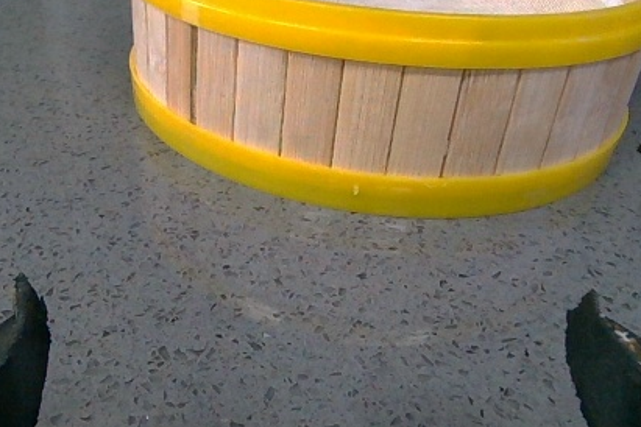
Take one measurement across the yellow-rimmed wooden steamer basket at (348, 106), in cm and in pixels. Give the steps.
Physical span ≈ 18.3 cm
Edge pixels: (134, 32), (631, 87)
Span in the image = √((631 - 134)² + (87 - 32)²) = 500 px
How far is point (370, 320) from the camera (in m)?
0.169
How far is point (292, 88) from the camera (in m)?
0.198
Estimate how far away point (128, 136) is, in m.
0.254
